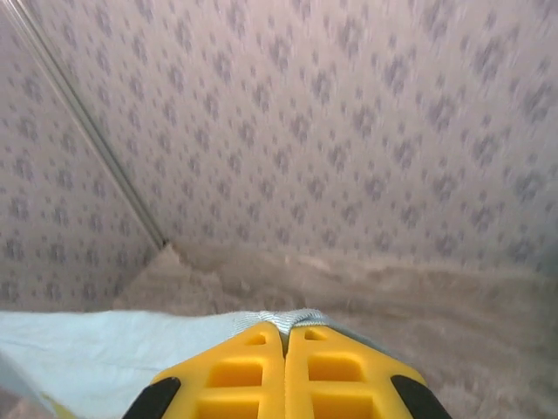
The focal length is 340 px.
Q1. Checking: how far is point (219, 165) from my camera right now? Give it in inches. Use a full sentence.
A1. From where the picture was taken, point (219, 165) is about 29.7 inches away.

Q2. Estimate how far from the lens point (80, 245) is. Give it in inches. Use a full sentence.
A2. The photo places point (80, 245) at a depth of 32.7 inches.

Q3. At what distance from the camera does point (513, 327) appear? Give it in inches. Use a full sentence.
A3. Looking through the camera, point (513, 327) is about 20.0 inches away.

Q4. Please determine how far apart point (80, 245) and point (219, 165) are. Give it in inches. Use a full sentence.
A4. From point (80, 245) to point (219, 165) it is 16.1 inches.

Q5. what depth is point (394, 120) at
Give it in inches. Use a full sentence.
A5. From where the picture was taken, point (394, 120) is about 21.0 inches away.

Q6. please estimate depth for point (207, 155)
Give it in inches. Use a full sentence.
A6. The photo places point (207, 155) at a depth of 29.6 inches.

